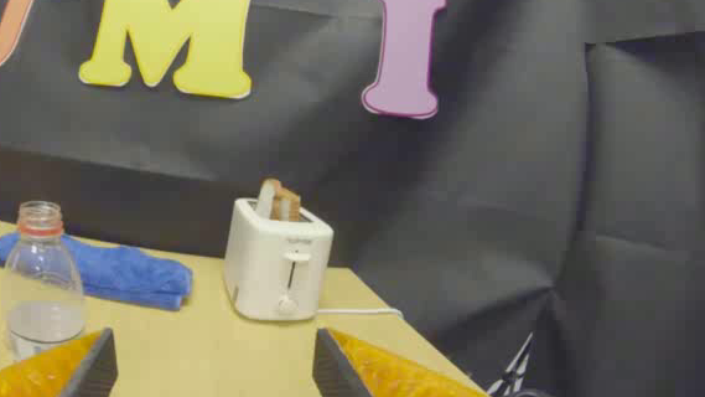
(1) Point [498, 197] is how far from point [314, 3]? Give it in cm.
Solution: ~56.7 cm
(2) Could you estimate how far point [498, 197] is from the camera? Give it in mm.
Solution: Estimated at 777 mm.
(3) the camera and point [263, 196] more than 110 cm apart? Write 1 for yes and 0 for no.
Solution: 0
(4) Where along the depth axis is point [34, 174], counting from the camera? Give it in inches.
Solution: Roughly 24.8 in.
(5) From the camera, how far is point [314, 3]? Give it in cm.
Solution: That's 68.7 cm.
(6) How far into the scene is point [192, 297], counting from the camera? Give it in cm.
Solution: Roughly 57.5 cm from the viewpoint.
